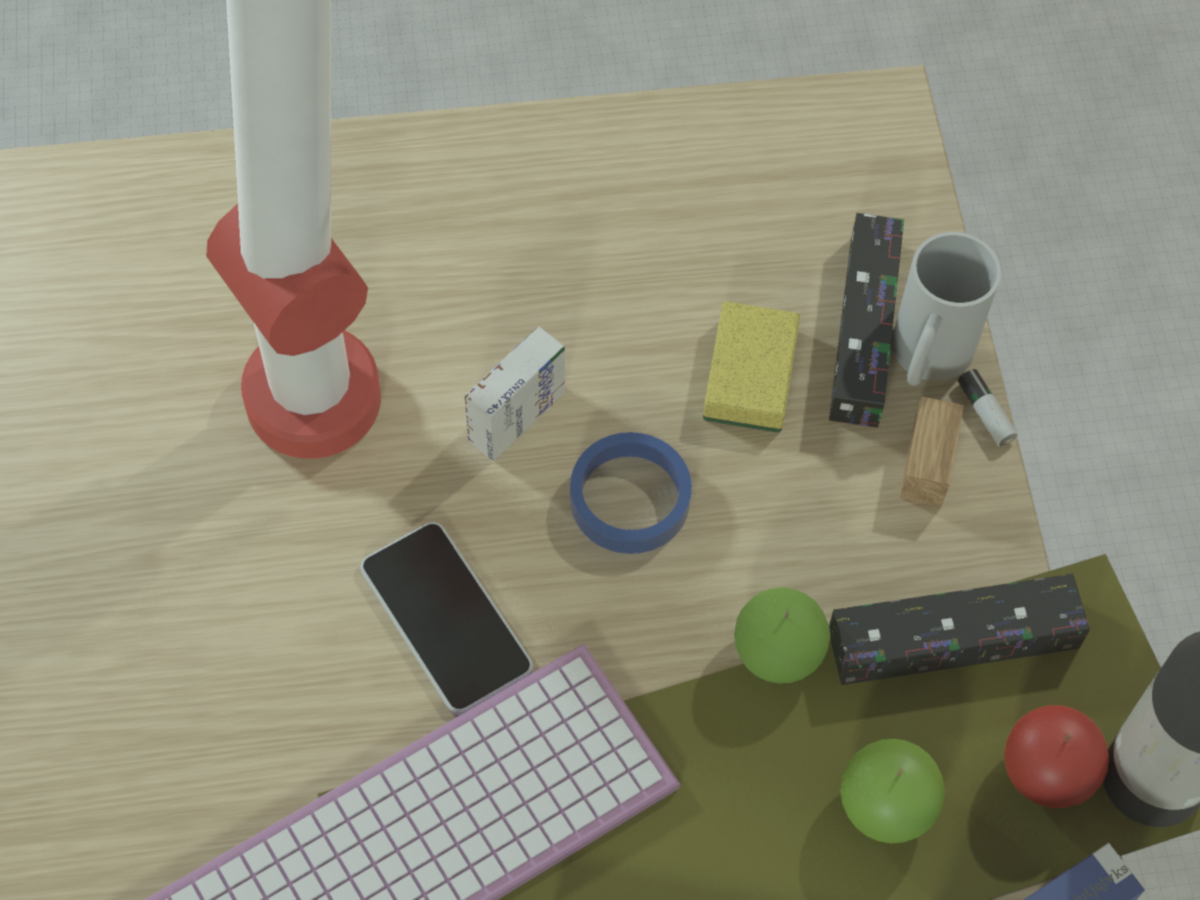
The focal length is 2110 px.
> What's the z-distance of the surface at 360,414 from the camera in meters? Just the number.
1.65
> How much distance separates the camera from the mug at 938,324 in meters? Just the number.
1.62
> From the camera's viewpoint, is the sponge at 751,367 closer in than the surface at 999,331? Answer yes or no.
yes
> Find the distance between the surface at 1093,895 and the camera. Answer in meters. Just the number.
1.41
